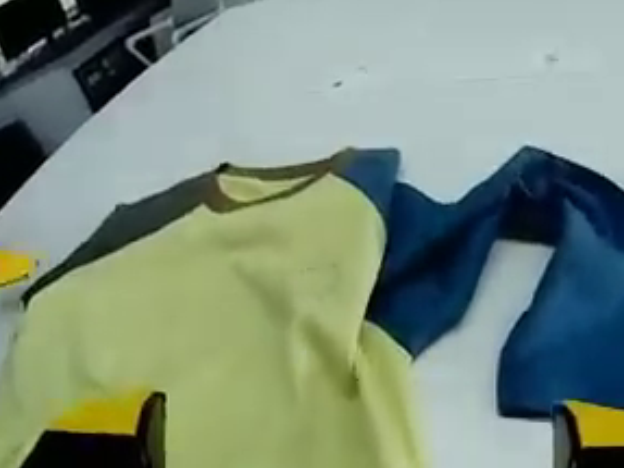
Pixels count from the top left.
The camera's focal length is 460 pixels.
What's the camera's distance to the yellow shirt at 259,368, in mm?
In this image, the depth of the yellow shirt at 259,368 is roughly 235 mm.
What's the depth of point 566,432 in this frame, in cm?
Seen from the camera, point 566,432 lies at a depth of 8.7 cm.
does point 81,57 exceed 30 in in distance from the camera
Yep.
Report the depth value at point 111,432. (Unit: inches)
The range from the camera to point 111,432 is 3.5 in.
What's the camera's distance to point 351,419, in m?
In camera coordinates, point 351,419 has a depth of 0.197 m.
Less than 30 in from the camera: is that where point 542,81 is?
Yep.
